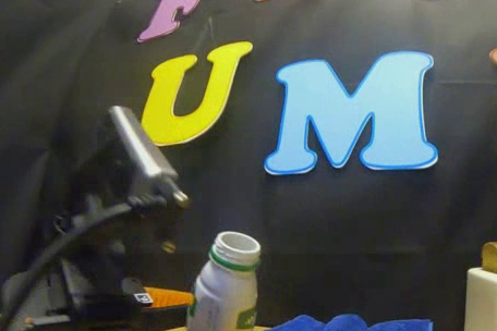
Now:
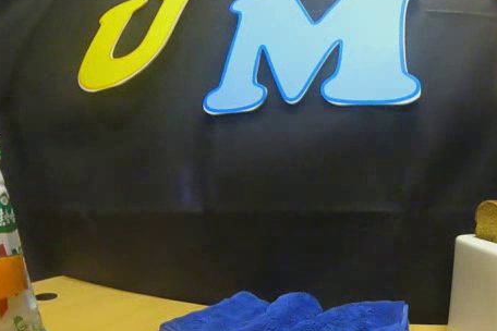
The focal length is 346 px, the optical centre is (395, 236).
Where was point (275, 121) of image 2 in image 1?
[324, 181]
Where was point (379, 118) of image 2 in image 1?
[406, 177]
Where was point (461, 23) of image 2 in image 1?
[468, 90]
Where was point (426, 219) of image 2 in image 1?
[445, 256]
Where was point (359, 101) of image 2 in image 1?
[390, 166]
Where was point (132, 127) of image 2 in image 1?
[199, 180]
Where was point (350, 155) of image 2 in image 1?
[386, 207]
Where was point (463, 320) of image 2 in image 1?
[474, 330]
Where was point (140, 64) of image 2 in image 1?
[203, 125]
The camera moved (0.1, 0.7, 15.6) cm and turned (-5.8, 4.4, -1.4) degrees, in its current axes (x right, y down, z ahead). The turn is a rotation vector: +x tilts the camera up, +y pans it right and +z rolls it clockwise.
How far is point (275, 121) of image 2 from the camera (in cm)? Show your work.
Same point in image 1: (324, 181)
Lens distortion: too large to triangulate
Depth ~ 48.5 cm
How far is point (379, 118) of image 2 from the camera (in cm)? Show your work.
Same point in image 1: (406, 177)
Lens distortion: too large to triangulate
Depth ~ 49.1 cm
